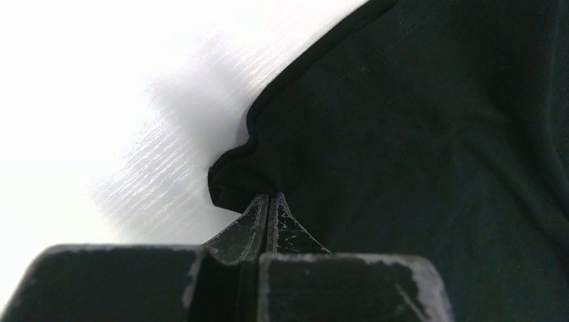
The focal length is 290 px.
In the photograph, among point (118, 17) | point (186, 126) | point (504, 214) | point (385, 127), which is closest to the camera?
point (118, 17)

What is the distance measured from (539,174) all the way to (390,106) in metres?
0.141

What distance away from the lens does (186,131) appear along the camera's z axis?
129 millimetres

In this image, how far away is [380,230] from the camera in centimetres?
19.0

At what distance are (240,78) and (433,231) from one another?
17.0 cm

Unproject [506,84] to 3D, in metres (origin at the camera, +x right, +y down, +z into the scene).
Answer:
(0.139, -0.049, 0.178)

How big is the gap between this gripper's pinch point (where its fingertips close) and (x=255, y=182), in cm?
1.1

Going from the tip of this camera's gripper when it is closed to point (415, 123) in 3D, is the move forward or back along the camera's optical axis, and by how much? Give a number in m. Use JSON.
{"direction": "forward", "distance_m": 0.023}

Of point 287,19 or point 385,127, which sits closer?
point 287,19

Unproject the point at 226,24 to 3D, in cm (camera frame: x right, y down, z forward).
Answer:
(-2.3, -5.6, 11.7)

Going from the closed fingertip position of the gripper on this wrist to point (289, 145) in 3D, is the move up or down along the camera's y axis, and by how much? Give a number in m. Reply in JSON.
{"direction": "up", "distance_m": 0.027}

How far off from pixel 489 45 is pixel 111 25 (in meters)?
0.196

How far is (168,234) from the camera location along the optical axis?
0.478 ft

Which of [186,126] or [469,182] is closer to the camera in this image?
[186,126]

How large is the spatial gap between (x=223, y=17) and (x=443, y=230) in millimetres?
197

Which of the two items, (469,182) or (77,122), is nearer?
(77,122)

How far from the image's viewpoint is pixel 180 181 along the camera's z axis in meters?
0.137

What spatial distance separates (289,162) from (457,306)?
0.661 feet

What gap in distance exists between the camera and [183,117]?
0.413 ft

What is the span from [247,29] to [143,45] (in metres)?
0.042

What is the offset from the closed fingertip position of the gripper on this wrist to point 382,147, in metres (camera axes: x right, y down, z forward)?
(0.064, -0.027, 0.022)

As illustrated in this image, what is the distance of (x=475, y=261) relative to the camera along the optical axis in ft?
0.738

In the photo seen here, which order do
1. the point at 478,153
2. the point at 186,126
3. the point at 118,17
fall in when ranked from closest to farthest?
the point at 118,17 → the point at 186,126 → the point at 478,153

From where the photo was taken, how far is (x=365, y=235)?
0.618 feet

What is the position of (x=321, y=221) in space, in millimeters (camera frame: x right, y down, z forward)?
(23, 35, 172)

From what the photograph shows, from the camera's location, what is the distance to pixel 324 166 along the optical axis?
162 mm

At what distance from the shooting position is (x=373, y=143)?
16.9cm
